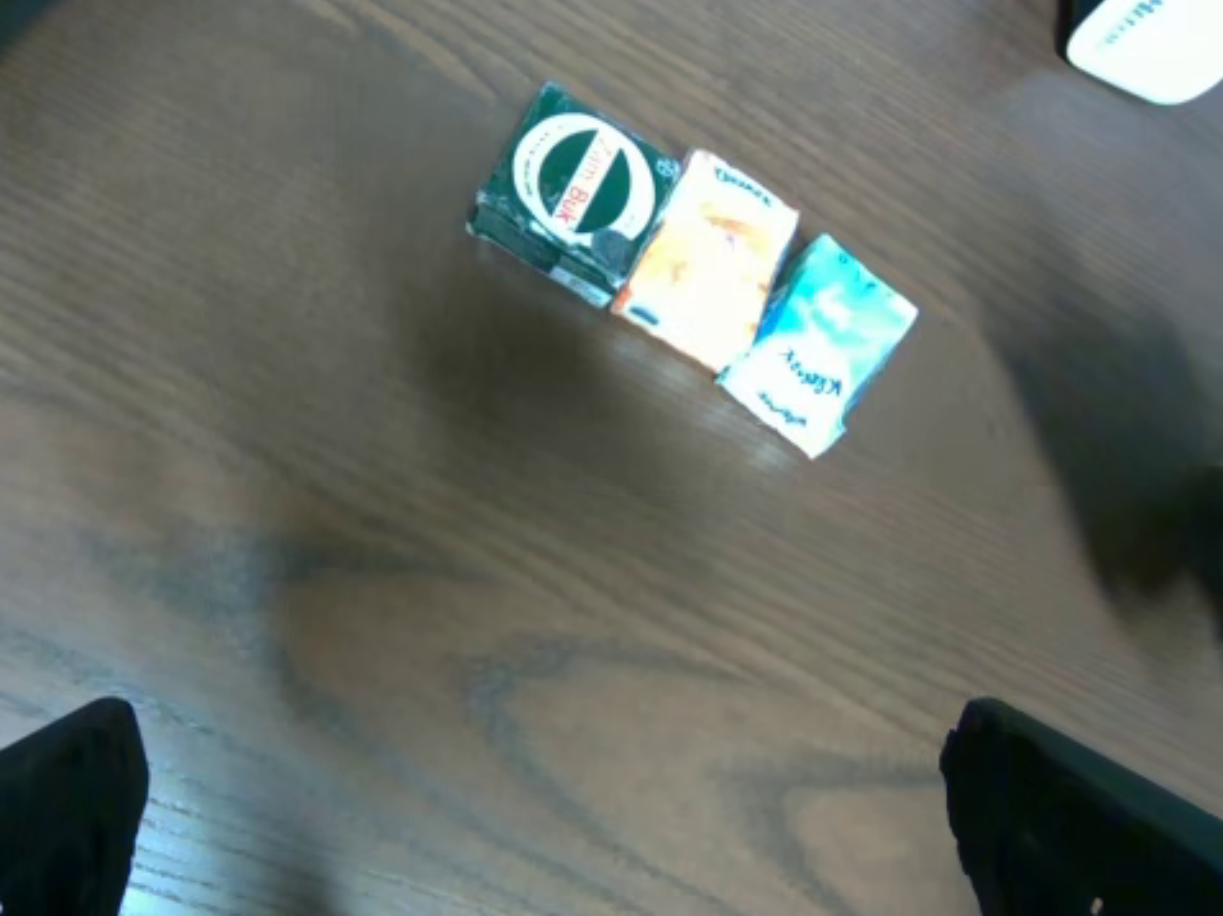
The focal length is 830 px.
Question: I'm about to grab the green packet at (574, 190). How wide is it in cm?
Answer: 6.0

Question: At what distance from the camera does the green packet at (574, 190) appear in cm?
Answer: 30.6

